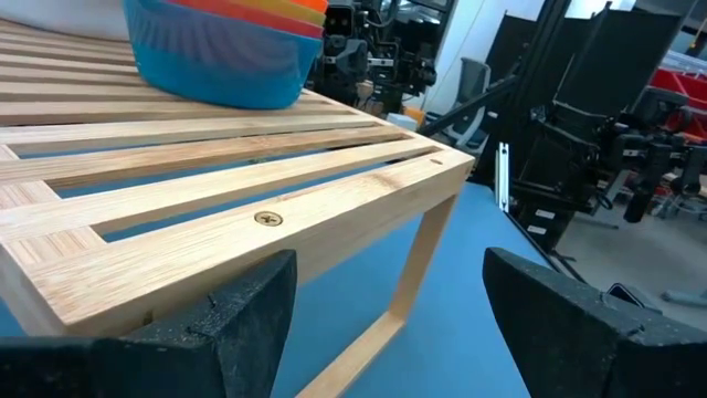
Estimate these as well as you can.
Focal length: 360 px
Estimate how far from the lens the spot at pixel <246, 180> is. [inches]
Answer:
approx. 5.0 inches
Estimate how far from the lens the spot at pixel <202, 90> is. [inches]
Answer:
approx. 7.9 inches
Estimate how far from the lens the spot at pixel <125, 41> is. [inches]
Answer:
approx. 12.0 inches
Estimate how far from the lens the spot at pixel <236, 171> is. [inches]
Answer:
approx. 5.2 inches
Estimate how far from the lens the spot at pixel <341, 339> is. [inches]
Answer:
approx. 12.4 inches
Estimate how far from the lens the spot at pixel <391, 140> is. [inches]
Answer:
approx. 9.7 inches
